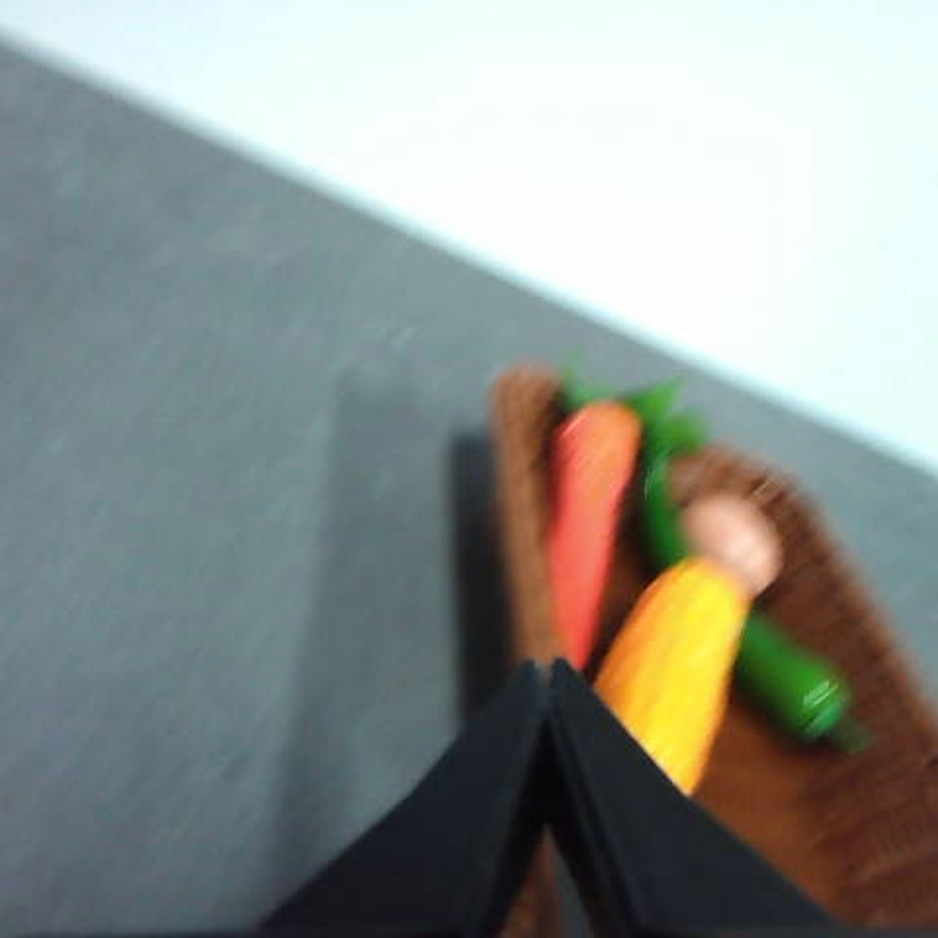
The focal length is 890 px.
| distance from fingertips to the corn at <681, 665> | 0.21 meters |
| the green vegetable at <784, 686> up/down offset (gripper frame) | down: 0.15 meters |
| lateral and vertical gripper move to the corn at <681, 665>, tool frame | right: 0.05 meters and down: 0.11 meters |
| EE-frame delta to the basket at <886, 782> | right: 0.14 meters, down: 0.17 meters and forward: 0.19 meters |
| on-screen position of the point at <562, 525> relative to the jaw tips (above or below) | above |
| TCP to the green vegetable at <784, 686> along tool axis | 0.22 meters |
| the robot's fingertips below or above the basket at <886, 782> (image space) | above |
